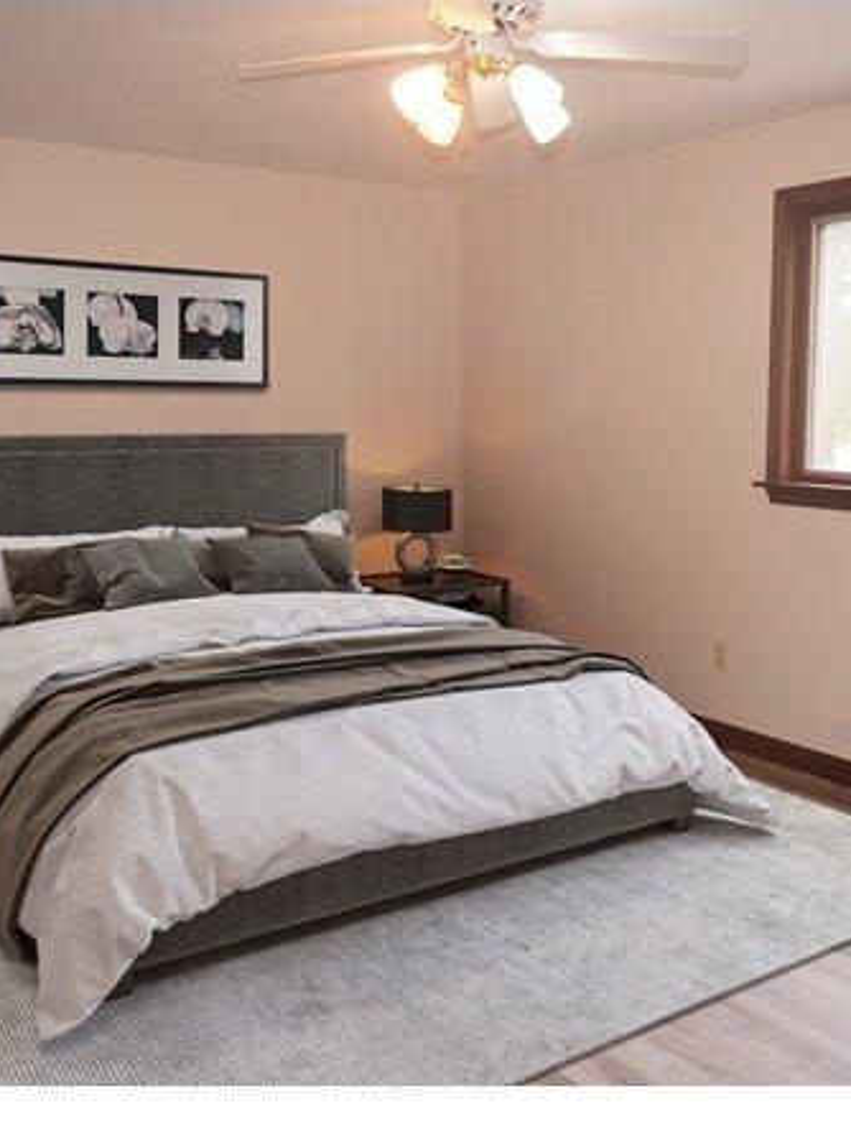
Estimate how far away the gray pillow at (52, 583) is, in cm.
441.8
